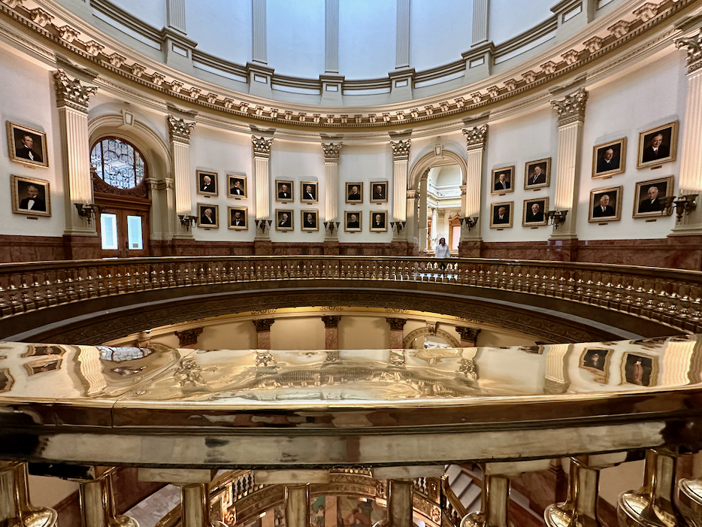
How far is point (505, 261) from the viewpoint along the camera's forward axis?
8482 millimetres

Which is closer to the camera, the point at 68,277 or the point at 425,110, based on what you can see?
the point at 68,277

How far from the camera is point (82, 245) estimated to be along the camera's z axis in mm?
9830

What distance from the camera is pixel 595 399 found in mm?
825

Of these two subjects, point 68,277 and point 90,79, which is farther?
point 90,79

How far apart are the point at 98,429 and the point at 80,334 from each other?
6.49 m

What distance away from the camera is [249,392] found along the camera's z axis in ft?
2.81

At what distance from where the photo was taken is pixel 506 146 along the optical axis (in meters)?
12.9

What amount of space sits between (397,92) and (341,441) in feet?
55.8

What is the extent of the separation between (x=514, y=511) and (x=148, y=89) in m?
14.8

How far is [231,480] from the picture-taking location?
4.63 ft

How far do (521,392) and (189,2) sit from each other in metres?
17.4

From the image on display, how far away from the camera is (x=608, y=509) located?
90.7 inches

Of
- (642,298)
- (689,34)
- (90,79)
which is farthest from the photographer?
(90,79)

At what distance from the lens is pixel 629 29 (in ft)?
30.3

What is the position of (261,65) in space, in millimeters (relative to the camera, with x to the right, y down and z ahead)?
(-3945, -8653, 15053)

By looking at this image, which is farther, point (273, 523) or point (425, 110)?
point (425, 110)

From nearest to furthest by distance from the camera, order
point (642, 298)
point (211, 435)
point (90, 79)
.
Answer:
point (211, 435), point (642, 298), point (90, 79)

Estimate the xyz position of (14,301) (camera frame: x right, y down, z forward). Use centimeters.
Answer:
(-498, 56, 492)

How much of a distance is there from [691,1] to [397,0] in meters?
10.9

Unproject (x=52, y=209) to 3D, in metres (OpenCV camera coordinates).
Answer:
(-8.36, -1.50, 9.40)

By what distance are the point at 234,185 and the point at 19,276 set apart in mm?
9615

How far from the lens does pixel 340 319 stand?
1163cm
